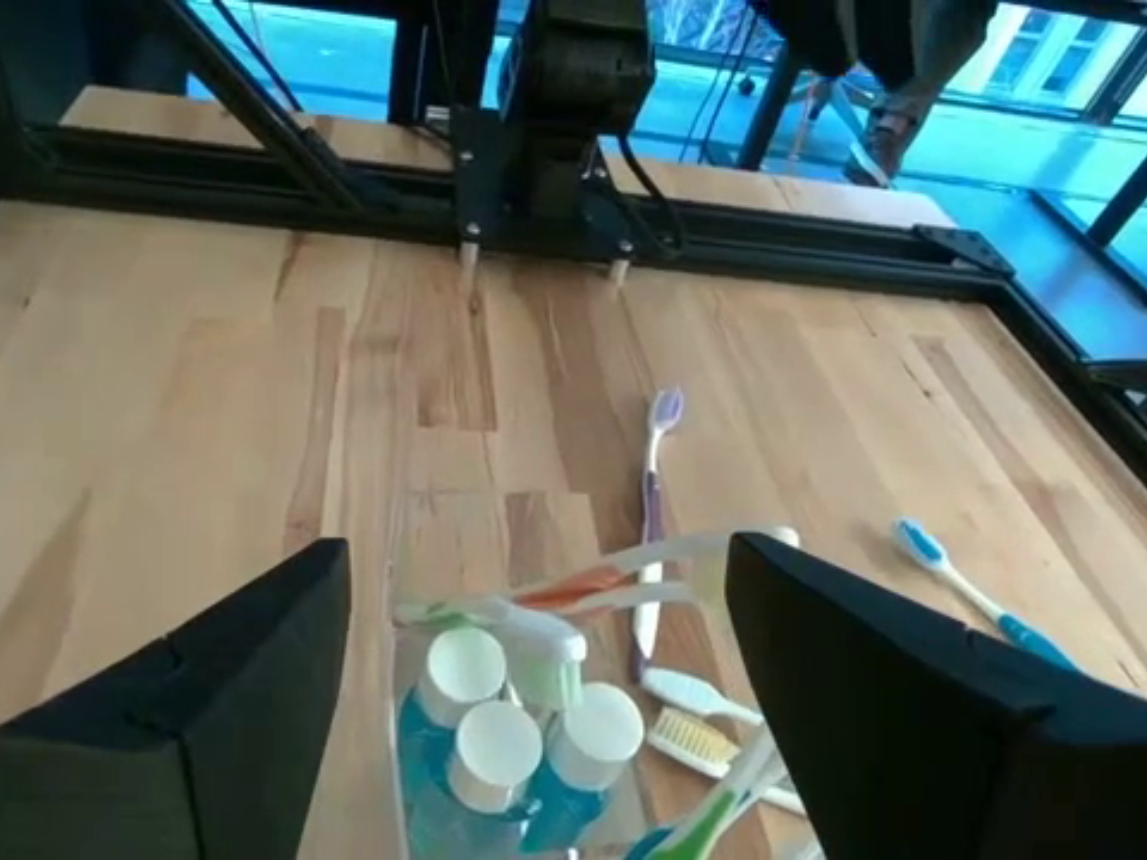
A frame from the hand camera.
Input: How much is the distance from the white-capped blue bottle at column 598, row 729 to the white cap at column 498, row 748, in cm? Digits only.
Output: 3
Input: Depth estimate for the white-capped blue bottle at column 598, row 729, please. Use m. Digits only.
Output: 0.21
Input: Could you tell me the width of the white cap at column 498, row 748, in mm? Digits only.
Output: 20
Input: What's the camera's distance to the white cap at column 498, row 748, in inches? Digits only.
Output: 8
